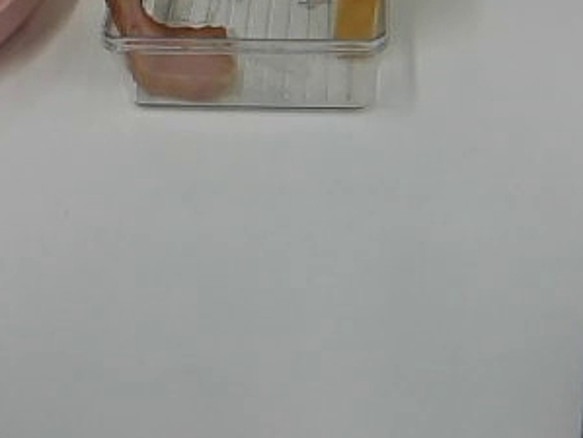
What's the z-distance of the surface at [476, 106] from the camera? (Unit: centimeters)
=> Approximately 47.4 cm.
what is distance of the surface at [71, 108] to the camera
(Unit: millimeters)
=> Maybe 484 mm.
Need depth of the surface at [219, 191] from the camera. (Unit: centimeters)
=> Roughly 44.8 cm.
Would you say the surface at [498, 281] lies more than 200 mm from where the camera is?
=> Yes.
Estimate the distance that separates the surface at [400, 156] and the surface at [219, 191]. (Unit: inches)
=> Looks like 3.4 in.
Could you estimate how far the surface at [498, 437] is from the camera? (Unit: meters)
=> 0.372 m, roughly.
